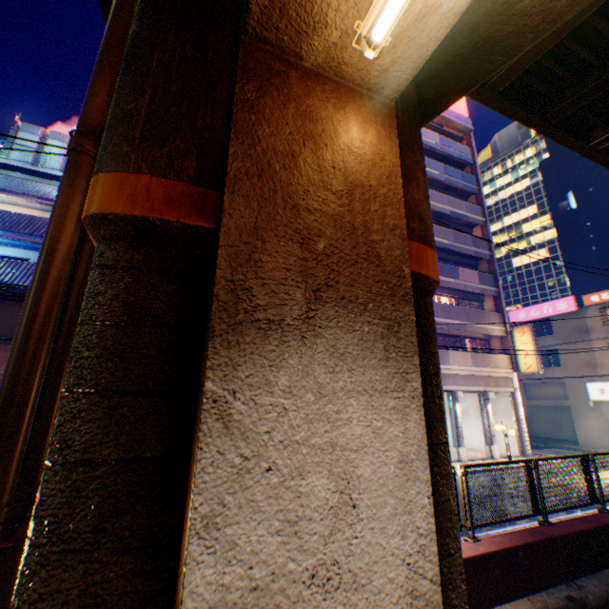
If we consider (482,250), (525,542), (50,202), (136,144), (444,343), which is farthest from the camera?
(482,250)

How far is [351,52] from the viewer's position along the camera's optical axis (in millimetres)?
2574

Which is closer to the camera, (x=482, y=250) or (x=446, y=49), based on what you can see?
(x=446, y=49)

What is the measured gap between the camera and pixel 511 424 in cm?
2169

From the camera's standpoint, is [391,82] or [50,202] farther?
[50,202]

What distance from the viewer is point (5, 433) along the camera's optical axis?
5.98 feet

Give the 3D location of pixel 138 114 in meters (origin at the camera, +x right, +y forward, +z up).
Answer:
(-1.27, 2.33, 1.45)

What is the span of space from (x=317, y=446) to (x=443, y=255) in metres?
25.9

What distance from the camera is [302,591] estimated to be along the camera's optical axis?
5.16 feet

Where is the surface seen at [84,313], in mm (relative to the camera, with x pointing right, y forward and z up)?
(-1424, 1969, -58)

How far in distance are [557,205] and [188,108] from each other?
240 feet

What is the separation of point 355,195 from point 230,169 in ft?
3.28

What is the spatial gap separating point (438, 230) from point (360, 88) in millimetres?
22731

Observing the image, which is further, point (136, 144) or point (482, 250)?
point (482, 250)

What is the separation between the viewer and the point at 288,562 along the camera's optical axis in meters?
1.58

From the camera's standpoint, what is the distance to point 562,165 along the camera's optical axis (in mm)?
55750

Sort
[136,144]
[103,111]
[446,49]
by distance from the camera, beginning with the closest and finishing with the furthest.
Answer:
[136,144] < [103,111] < [446,49]

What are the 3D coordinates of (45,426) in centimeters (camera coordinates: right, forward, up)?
(-197, 231, -93)

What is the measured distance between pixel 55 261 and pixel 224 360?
1.51 meters

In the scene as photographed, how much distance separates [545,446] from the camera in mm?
26688

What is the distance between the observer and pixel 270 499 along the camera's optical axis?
1633 mm

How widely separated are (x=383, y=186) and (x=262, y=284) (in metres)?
1.47

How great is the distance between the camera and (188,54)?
2607 millimetres
